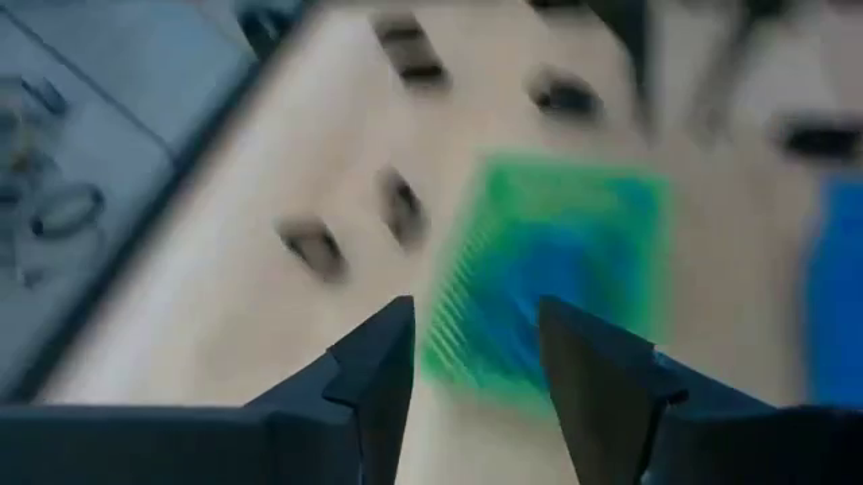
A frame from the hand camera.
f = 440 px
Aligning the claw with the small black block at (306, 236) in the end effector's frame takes 0.111 m to the left and 0.053 m down.
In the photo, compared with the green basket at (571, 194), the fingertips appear lower.
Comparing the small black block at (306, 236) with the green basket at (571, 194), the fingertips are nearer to the green basket.
